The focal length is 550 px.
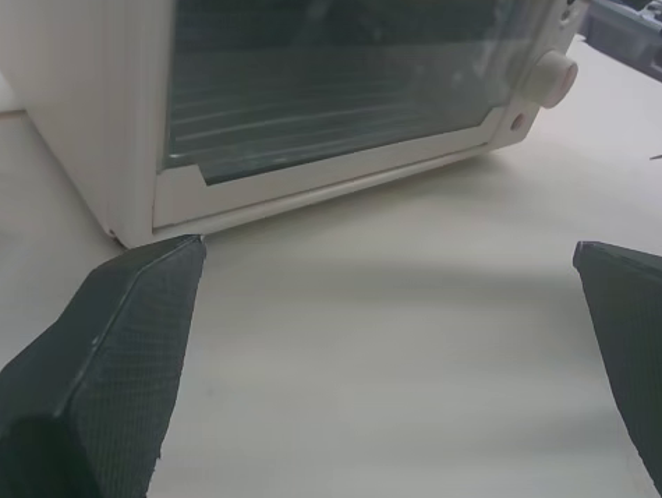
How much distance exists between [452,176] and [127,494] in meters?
0.33

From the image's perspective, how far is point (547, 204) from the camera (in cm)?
37.5

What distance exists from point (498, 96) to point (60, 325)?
32.0 cm

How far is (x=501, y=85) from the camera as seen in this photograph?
33.0 cm

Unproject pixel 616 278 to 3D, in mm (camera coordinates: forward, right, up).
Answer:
(86, 46, -5)

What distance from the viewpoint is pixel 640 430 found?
0.08 m

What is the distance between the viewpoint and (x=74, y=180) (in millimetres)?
252

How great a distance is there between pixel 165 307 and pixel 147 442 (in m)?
0.02

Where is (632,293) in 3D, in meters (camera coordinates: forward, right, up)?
(0.081, 0.046, -0.007)

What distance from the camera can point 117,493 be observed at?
0.222 feet

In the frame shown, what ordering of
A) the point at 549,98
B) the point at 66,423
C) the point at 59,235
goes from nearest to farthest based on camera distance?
the point at 66,423, the point at 59,235, the point at 549,98

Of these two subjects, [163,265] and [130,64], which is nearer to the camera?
[163,265]

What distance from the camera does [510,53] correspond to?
1.031 feet

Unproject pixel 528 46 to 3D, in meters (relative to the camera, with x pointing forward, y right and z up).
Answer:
(0.320, 0.119, 0.122)

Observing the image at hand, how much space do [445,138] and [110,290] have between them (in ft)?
0.93

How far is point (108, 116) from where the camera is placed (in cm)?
20.3

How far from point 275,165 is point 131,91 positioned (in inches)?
3.09

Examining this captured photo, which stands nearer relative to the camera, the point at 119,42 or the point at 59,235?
the point at 119,42

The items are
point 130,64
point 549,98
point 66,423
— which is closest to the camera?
point 66,423

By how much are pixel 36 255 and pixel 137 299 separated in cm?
18.9

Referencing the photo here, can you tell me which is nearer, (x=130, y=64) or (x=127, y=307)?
(x=127, y=307)

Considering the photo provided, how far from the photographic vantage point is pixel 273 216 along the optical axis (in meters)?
0.29

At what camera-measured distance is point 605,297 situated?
0.09 m
